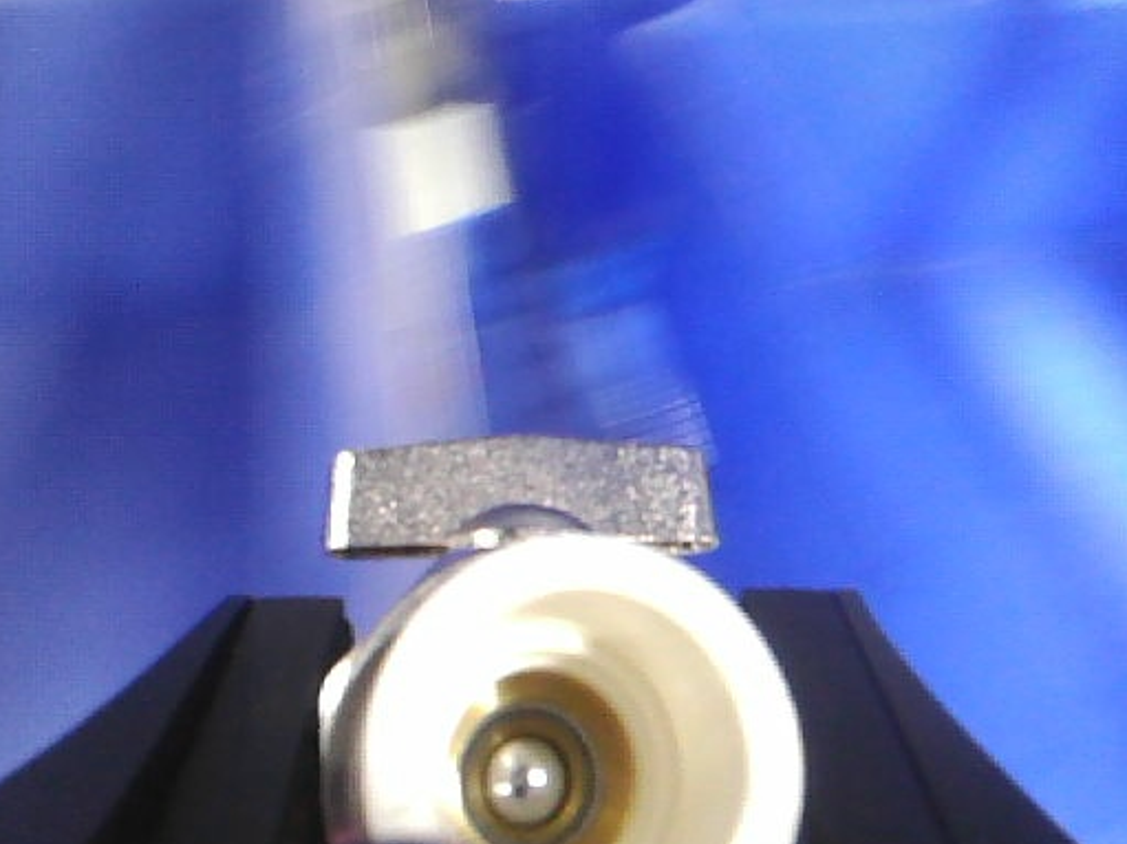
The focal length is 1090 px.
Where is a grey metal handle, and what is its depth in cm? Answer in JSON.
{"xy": [521, 496], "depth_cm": 11.4}
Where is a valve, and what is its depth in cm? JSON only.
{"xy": [559, 756], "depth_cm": 9.5}
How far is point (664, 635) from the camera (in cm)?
9.3
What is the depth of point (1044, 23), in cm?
48.9
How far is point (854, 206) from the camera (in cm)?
53.4
